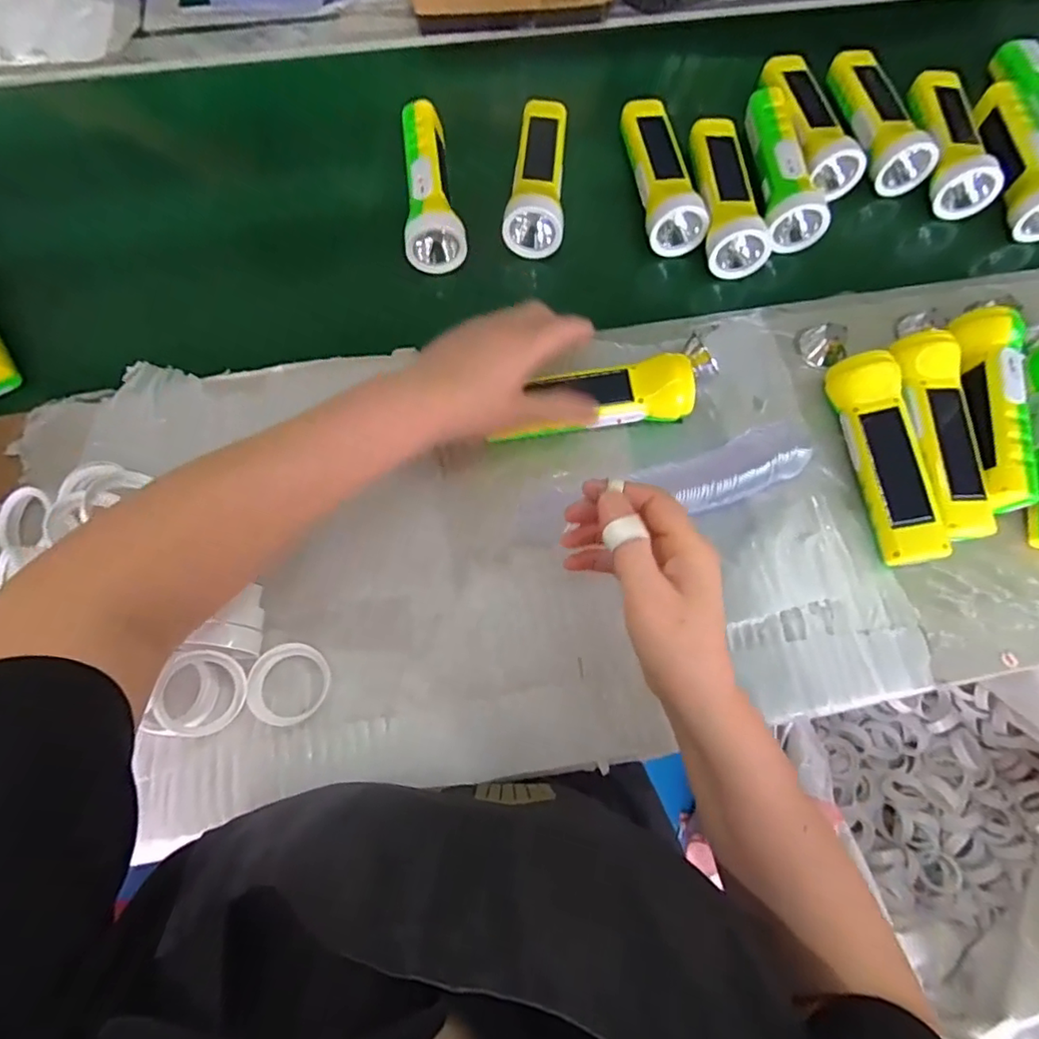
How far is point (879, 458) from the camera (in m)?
0.413
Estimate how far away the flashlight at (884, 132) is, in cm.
53.3
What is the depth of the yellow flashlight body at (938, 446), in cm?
44.5
